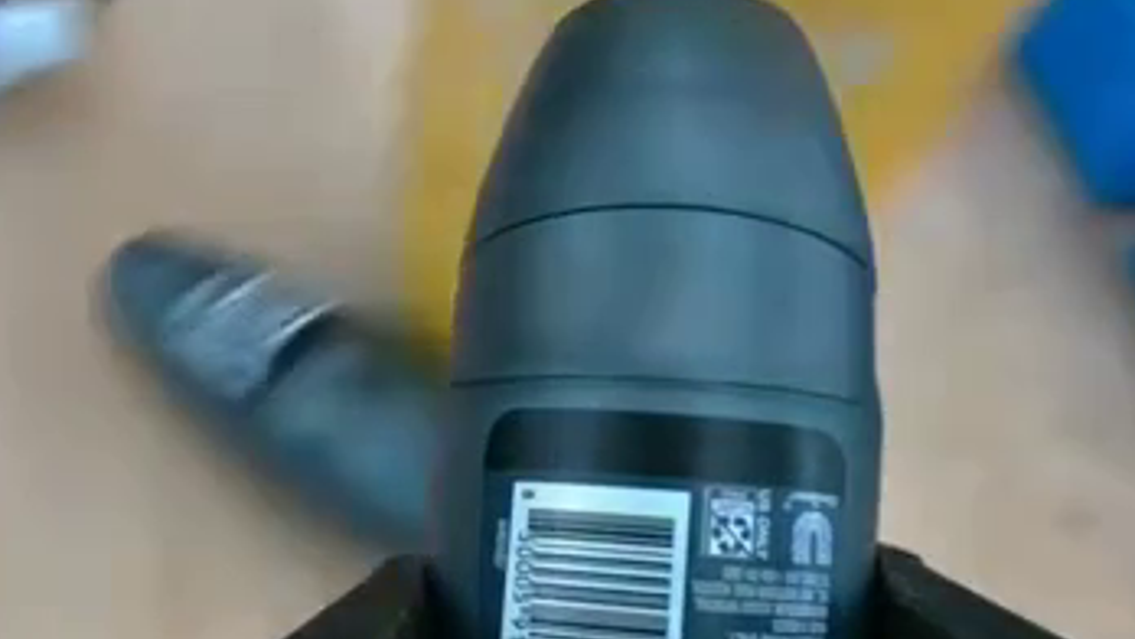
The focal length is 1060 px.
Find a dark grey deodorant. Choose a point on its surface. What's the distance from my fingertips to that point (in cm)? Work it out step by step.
Where the fingertips would meet: pixel (635, 595), depth ~ 10.9 cm
Dark grey deodorant: pixel (650, 445), depth ~ 8.5 cm
Ahead = object depth - fingertip depth = 8.5 - 10.9 = -2.4 cm
Right of the fingertips ~ -0.1 cm
Down from the fingertips ~ -1.6 cm
Straight-line distance = sqrt(ahead**2 + right**2 + down**2) = sqrt((-2.4)**2 + (-0.1)**2 + (-1.6)**2) = 2.9 cm
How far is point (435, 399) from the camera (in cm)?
23.0
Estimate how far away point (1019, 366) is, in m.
0.313
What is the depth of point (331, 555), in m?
0.248
